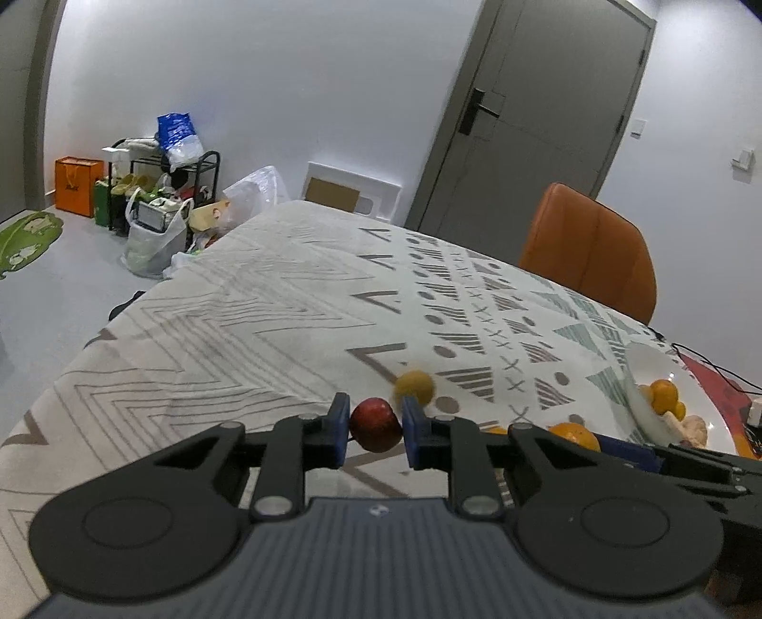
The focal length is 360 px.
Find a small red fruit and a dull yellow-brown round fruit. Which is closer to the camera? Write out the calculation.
Small red fruit: pixel (374, 426), depth ≈ 12.7 cm
Dull yellow-brown round fruit: pixel (416, 383), depth ≈ 21.5 cm
Depths: 12.7 < 21.5
Closer: small red fruit
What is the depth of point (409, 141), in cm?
148.0
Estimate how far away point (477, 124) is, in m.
1.405
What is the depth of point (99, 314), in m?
1.090
